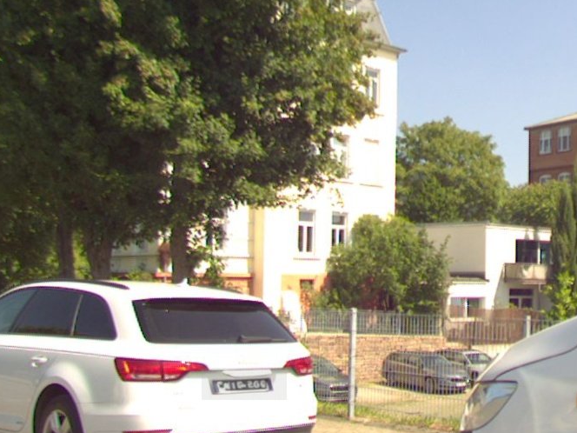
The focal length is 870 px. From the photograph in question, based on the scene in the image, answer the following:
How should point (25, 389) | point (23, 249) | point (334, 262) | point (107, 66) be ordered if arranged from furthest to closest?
point (334, 262) → point (23, 249) → point (107, 66) → point (25, 389)

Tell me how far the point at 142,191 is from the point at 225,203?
121cm

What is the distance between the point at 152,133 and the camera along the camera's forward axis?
508 inches

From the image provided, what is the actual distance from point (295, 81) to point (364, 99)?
1.62 meters

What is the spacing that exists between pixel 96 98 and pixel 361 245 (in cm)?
2984

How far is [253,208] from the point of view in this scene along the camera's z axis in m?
13.4

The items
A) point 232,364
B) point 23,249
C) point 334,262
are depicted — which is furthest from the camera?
point 334,262

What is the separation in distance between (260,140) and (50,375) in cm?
740

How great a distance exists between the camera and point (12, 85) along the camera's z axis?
14.3 m

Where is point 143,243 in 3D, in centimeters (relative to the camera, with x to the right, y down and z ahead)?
(-236, 47, 1567)

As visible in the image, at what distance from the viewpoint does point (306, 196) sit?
15397 mm

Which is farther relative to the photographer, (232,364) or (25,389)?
(25,389)

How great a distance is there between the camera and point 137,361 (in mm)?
6103

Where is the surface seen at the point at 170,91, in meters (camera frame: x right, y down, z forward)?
(-1.62, -1.75, 13.31)

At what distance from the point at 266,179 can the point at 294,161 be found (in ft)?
1.85

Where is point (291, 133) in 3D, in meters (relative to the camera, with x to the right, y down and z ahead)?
(0.09, -1.32, 14.58)

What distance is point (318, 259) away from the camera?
42.1 meters

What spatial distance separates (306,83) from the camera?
13.7 meters

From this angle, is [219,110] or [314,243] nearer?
[219,110]

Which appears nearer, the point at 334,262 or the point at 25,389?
the point at 25,389

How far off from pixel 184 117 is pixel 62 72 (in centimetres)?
206

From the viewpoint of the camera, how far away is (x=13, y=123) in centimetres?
1433

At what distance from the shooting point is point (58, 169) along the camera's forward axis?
14.9m
